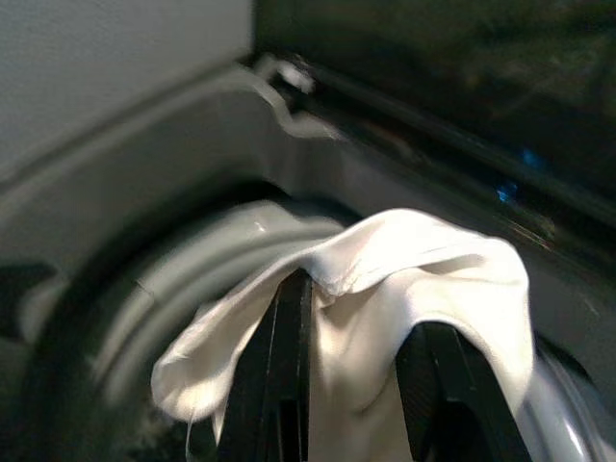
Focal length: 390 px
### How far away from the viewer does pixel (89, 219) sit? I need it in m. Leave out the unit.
0.248

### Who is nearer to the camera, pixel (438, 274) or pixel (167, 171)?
pixel (438, 274)

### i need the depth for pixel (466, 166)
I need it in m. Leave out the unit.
0.242

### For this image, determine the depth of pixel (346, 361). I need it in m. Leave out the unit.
0.097

